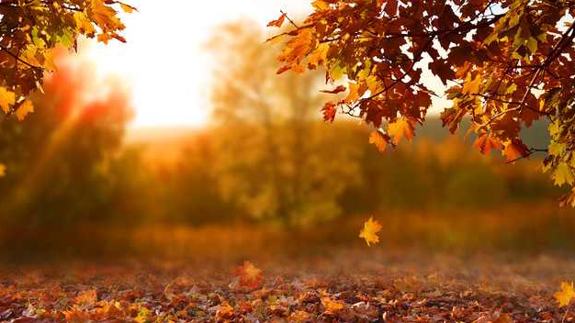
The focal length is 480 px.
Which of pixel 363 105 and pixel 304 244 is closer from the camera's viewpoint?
pixel 363 105

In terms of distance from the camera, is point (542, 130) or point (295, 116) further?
point (542, 130)

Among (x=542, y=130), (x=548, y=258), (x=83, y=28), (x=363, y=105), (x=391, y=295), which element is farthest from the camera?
(x=542, y=130)

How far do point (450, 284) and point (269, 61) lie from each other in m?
10.3

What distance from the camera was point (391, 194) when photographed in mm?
18107

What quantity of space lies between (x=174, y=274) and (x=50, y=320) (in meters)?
3.58

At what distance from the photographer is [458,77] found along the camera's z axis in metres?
4.41

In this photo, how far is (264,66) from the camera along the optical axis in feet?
51.0

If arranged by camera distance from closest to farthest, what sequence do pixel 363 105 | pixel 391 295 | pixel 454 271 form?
1. pixel 363 105
2. pixel 391 295
3. pixel 454 271

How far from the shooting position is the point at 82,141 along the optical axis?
489 inches

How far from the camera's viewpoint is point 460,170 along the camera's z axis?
18.4m

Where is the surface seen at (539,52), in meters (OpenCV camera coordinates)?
(2.22, -0.96, 4.19)

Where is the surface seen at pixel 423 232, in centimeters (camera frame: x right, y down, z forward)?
(477, 249, 1662)

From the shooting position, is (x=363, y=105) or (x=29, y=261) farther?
(x=29, y=261)

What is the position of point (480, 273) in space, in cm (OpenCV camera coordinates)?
(352, 205, 866)

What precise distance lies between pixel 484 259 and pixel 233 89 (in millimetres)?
9232

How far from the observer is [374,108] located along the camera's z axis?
10.9 ft

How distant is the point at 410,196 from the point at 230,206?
682 cm

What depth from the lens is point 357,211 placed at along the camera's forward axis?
57.5 feet

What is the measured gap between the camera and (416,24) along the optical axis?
313 cm

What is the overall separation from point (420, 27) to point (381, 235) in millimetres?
13479

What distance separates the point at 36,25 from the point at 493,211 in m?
16.8

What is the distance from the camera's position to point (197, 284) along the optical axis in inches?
288
